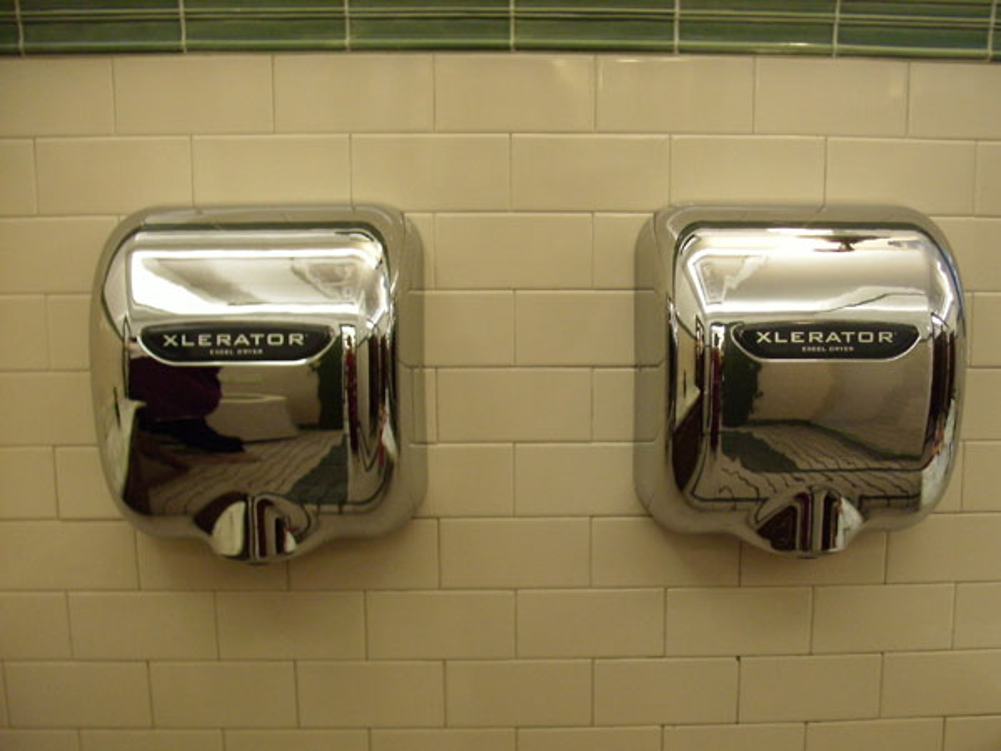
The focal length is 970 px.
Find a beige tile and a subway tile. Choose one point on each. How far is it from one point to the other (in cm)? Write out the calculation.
Beige tile: pixel (674, 94), depth: about 96.6 cm
Subway tile: pixel (272, 169), depth: about 97.3 cm
Gap in the image plane: about 40.8 cm
Depth gap = 97.3 - 96.6 = 0.7 cm
Distance = sqrt(gap in the image plane^2 + depth gap^2) = sqrt(40.8^2 + 0.7^2) = 40.8 cm
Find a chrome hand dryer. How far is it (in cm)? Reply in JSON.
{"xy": [796, 374], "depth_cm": 86.2}
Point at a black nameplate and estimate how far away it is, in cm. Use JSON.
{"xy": [234, 342], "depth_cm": 84.7}
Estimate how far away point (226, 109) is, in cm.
96.5
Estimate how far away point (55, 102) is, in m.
0.964
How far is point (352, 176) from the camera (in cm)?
97.3
